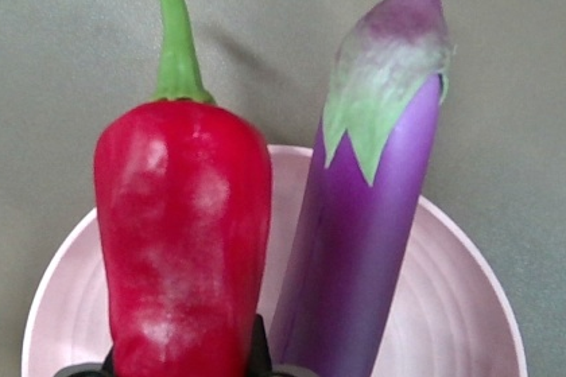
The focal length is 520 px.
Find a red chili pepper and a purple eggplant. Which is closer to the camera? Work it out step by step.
Red chili pepper: at (182, 167), depth ≈ 10.3 cm
Purple eggplant: at (388, 77), depth ≈ 14.6 cm
Depths: 10.3 < 14.6
Closer: red chili pepper
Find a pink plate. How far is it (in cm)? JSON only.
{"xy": [452, 356], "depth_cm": 21.0}
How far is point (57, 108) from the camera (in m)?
0.226
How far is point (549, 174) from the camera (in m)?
0.211
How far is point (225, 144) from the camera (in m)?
0.105
